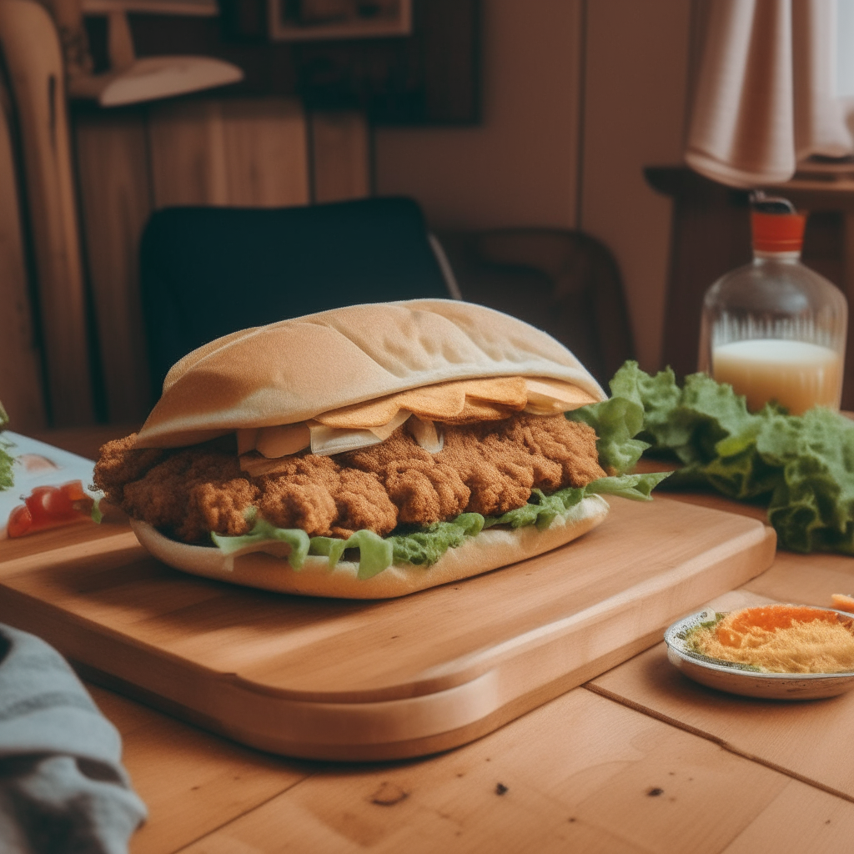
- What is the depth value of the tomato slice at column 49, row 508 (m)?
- 0.771 m
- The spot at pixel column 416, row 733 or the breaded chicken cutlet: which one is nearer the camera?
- the spot at pixel column 416, row 733
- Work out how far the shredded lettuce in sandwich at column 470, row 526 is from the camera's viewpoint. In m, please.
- 0.682 m
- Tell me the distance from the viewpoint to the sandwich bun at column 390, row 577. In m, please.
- 0.656 m
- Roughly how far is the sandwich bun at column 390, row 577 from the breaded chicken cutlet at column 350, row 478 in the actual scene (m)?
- 0.047 m
